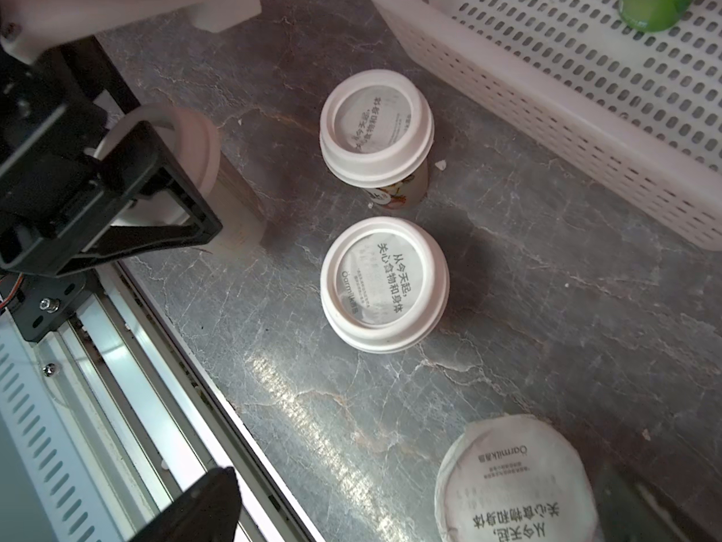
To push the flat-topped cup @ x=516, y=508 closer to the loose cup @ x=375, y=129, which way in the camera image should the gripper shove it, left or right? left
Is this statement false or true: the flat-topped cup @ x=516, y=508 is not to the left of the loose cup @ x=375, y=129? true
